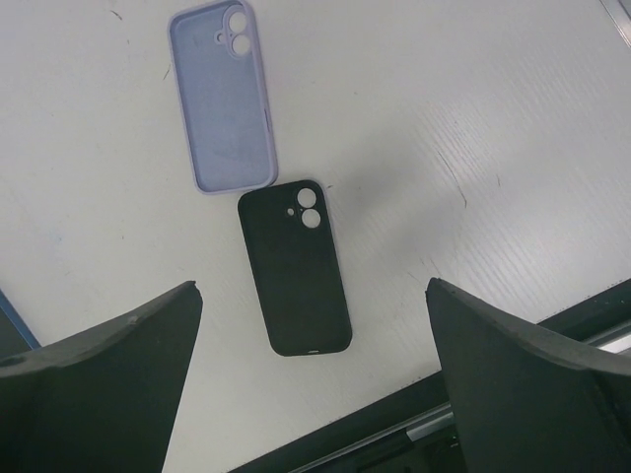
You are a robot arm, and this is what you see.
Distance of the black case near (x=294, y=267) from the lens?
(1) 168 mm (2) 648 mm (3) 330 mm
3
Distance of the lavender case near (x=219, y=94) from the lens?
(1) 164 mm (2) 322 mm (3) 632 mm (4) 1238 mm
2
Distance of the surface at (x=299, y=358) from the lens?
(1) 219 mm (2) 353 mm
2
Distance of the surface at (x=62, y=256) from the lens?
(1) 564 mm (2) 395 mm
2
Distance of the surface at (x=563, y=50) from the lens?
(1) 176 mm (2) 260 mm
2
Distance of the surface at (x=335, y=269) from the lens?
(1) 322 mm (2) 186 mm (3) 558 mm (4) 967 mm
1
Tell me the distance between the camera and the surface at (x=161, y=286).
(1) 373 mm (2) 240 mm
1
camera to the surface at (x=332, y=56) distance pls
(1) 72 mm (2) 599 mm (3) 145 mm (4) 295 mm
4
